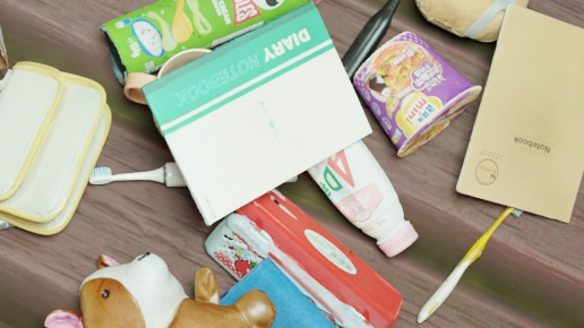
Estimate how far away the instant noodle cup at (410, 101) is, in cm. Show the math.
Edges: (400, 157), (479, 85)
True size across the view ~ 11.4 cm
Apparent size = sqrt((479 - 400)**2 + (157 - 85)**2) = 107 px
Focal length ~ 1040 px
Depth = focal length * true size / apparent size = 1040 * 11.4 / 107 = 110.8 cm
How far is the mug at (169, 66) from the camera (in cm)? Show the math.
Edges: (137, 104), (201, 48)
True size across the view ~ 8.8 cm
Apparent size = sqrt((201 - 137)**2 + (104 - 48)**2) = 85 px
Depth = focal length * true size / apparent size = 1040 * 8.8 / 85 = 107.7 cm
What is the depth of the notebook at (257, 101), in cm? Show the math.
Edges: (172, 158), (344, 70)
True size across the view ~ 19.1 cm
Apparent size = sqrt((344 - 172)**2 + (158 - 70)**2) = 193 px
Depth = focal length * true size / apparent size = 1040 * 19.1 / 193 = 102.9 cm
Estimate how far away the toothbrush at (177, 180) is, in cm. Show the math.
Edges: (91, 175), (300, 175)
True size across the view ~ 22.1 cm
Apparent size = 300 - 91 = 209 px
Depth = focal length * true size / apparent size = 1040 * 22.1 / 209 = 110.0 cm
